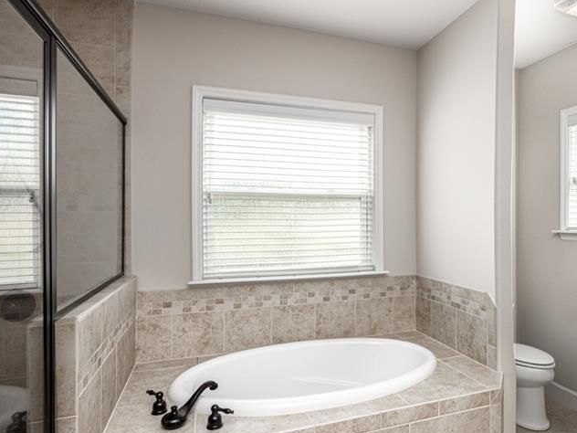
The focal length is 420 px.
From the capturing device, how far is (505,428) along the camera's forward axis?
2094mm

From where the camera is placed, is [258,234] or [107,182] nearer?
[107,182]

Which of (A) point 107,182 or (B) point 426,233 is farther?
(B) point 426,233

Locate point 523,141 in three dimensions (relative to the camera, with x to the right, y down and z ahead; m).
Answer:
(1.94, -0.62, 3.20)

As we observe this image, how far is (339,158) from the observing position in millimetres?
2925

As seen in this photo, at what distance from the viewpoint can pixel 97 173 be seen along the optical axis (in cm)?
208

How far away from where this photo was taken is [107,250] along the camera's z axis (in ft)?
7.45

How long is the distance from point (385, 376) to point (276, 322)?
789 millimetres

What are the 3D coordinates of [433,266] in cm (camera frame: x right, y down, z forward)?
(102, 35, 280)

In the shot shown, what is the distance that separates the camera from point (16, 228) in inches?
51.0

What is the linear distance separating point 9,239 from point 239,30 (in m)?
2.03

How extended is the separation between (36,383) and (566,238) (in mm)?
3085

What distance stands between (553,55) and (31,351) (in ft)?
11.5

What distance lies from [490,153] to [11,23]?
205 centimetres

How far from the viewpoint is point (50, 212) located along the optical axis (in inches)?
59.8

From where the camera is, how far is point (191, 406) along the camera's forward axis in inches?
74.4

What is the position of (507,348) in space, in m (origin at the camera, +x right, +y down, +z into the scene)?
(1.20, 0.72, 2.11)

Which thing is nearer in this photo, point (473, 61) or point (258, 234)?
point (473, 61)

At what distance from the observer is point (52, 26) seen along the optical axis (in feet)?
5.05

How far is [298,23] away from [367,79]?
595 mm

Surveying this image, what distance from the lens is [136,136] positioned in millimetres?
2664
